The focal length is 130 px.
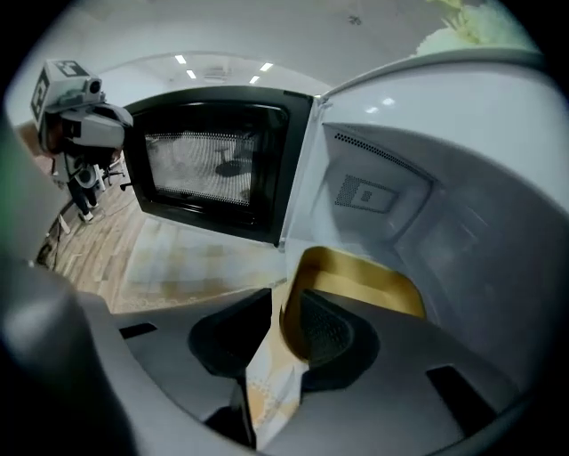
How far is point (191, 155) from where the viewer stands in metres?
0.18

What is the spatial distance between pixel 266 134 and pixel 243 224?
16.6 cm

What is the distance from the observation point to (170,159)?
0.608ft

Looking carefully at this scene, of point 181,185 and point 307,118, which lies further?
point 181,185

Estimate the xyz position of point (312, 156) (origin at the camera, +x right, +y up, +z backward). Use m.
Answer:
(0.034, 0.088, -0.161)

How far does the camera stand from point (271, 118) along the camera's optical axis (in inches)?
5.75

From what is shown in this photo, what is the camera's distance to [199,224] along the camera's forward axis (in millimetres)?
258

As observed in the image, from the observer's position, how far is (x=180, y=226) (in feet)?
0.85

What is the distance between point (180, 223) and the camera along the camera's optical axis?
257 millimetres

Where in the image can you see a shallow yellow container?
[364,281]

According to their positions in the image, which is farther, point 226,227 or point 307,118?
point 226,227

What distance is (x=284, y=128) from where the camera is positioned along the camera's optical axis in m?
0.15

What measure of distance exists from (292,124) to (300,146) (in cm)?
3.0

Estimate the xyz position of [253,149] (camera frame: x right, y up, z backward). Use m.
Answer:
(-0.047, 0.109, -0.177)

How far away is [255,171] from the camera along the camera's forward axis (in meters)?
0.20

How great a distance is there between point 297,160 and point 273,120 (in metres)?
0.06

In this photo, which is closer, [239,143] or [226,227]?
[239,143]

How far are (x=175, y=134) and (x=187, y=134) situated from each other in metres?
0.03
